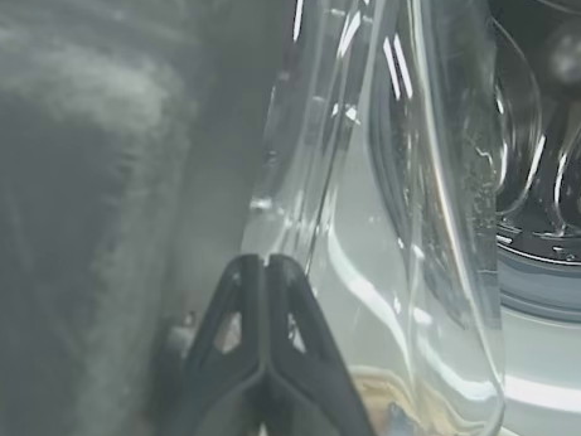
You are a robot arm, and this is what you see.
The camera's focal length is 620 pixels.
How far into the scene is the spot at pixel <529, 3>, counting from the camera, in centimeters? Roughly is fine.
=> 74 cm, roughly.
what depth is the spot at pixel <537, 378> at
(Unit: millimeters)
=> Depth: 560 mm.
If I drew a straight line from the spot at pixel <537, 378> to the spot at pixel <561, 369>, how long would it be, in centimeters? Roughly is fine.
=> Roughly 2 cm in a straight line.
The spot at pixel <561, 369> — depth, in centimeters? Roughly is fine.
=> About 55 cm from the camera.
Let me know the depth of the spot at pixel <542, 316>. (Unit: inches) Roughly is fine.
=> Roughly 21 in.
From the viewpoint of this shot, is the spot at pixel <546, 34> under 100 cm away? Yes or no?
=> Yes
